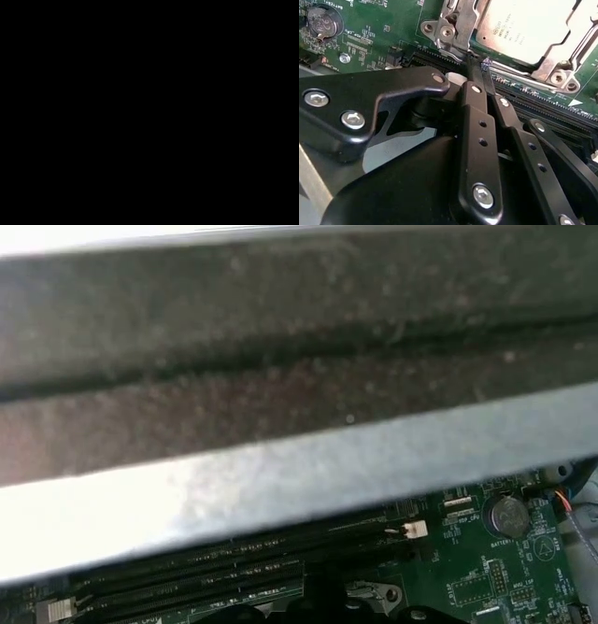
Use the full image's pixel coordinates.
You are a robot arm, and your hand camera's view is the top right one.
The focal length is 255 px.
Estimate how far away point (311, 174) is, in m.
0.065
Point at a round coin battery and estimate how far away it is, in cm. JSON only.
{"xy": [323, 21], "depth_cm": 16.0}
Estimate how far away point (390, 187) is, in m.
0.062
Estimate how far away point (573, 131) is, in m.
0.168
